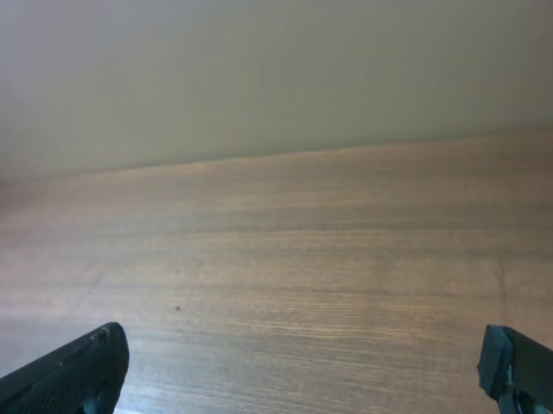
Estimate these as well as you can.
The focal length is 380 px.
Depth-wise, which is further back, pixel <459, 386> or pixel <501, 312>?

Pixel <501, 312>.

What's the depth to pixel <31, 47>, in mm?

Roughly 706 mm.

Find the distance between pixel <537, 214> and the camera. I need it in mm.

Roughly 368 mm.

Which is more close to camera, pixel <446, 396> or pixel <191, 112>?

Pixel <446, 396>.

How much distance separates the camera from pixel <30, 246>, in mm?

Roughly 593 mm.

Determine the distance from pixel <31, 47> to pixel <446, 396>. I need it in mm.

Roughly 832 mm.

